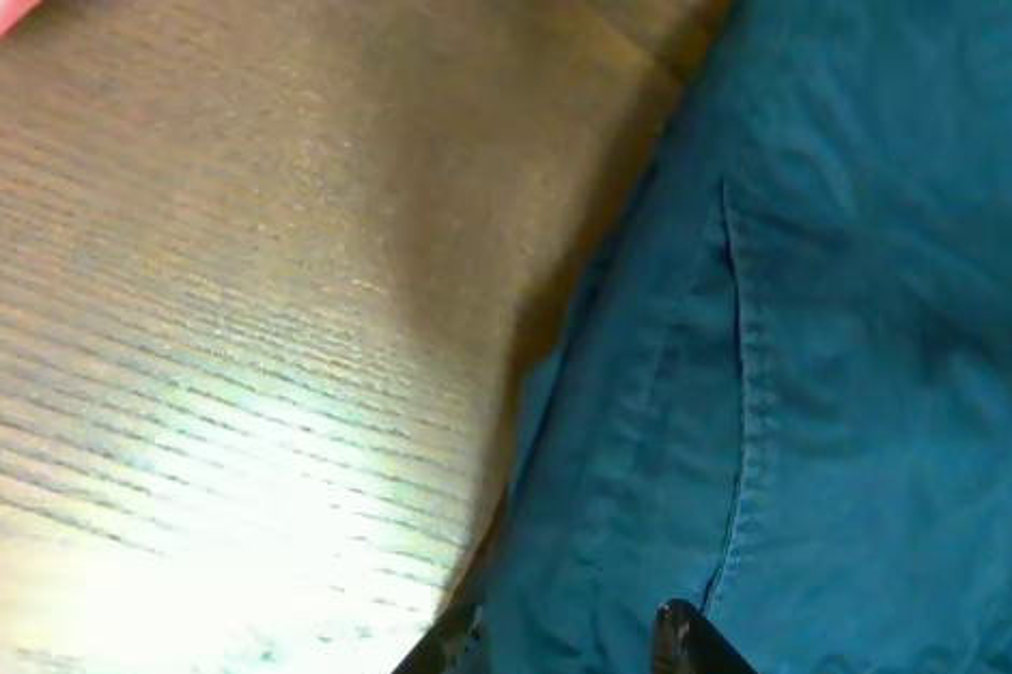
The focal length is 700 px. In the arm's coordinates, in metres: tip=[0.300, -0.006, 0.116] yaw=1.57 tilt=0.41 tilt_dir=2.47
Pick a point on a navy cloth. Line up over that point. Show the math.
Navy cloth: pixel (914, 367)
Where the gripper would land: (463, 443)
Gap right in the image ~ 0.152 m
Gap up in the image ~ 0.022 m
Image right, in the arm's axes = (cos(yaw), sin(yaw)) = (cos(1.57), sin(1.57)) = (0.001, 1.000)
Image up, in the arm's axes = (-sin(yaw), cos(yaw)) = (-1.000, 0.001)
Move = gap right * image right + gap up * image up = 0.152 * (0.001, 1.000) + 0.022 * (-1.000, 0.001) = (-0.022, 0.152) m
Target = tip + move = (0.300, -0.006) + (-0.022, 0.152) = (0.278, 0.146) m
Length of the move = sqrt((-0.022)**2 + 0.152**2) = 0.154 m
Already lined up (within 0.02 m)? 0.154 >= 0.02, so no
